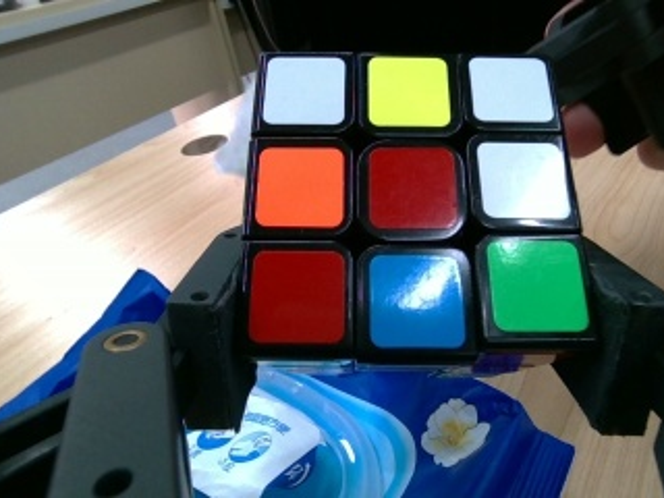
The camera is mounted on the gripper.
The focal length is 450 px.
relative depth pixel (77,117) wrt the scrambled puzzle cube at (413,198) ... 52.5 inches
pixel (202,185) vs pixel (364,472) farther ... pixel (202,185)
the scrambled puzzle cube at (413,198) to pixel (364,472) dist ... 4.2 inches
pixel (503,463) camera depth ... 5.0 inches
